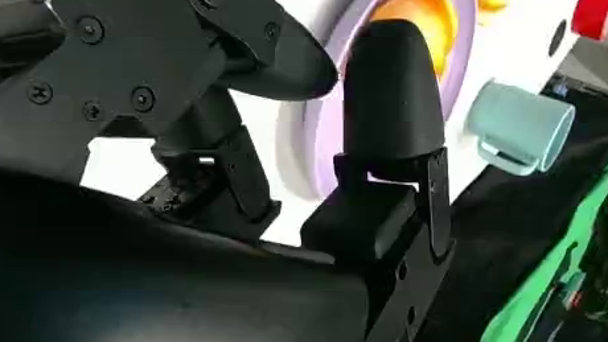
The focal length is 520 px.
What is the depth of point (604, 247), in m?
3.733
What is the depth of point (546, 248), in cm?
98.3
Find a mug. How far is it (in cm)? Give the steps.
Pixel: (521, 127)
Endpoints: (503, 169), (529, 93)
Span in pixels = √((529 − 503)² + (169 − 93)²) = 80 px
Real span ≈ 8.7 cm
Depth = focal length × real span / span in pixels = 520 × 8.7 / 80 = 56.5 cm
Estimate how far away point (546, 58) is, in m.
0.735
